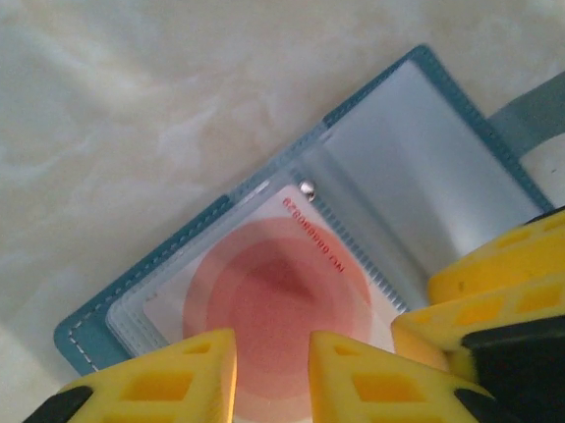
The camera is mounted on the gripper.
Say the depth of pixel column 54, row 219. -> Depth: 4.0 in.
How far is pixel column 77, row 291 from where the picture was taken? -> Around 4.0 in.
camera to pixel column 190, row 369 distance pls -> About 2.8 in from the camera.
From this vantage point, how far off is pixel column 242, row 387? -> It's roughly 4.1 in from the lens.
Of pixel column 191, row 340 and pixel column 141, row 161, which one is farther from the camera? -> I think pixel column 141, row 161.
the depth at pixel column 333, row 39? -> Depth: 5.7 in.
